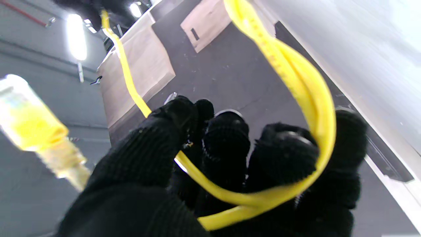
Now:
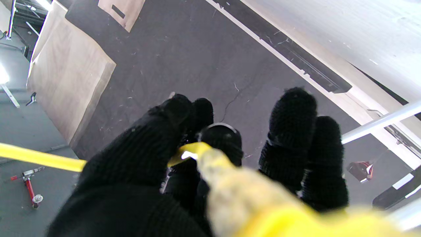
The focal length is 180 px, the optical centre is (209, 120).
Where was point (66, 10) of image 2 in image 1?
[154, 21]
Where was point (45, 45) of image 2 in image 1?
[126, 43]
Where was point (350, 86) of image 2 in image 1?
[412, 178]
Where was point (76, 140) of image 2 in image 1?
[115, 127]
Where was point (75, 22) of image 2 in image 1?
[157, 33]
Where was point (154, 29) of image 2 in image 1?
[220, 56]
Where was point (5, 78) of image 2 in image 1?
[83, 56]
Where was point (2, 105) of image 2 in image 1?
[71, 76]
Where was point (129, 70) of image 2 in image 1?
[184, 84]
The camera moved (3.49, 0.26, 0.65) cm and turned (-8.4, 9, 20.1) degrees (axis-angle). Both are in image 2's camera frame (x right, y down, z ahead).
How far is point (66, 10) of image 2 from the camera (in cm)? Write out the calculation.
Same point in image 1: (154, 21)
Lens distortion: small
Without the rotation = (154, 21) rotated by (8.4, -9, -20.1) degrees = (72, 10)
Disparity in x = 72 - 66 = 6 px, too small to triangulate
Depth by eye ≈ 88.3 cm
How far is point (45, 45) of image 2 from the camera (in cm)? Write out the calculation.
Same point in image 1: (126, 43)
Lens distortion: small
Without the rotation = (126, 43) rotated by (8.4, -9, -20.1) degrees = (50, 45)
Disparity in x = 50 - 45 = 5 px, too small to triangulate
Depth by eye ≈ 99.9 cm
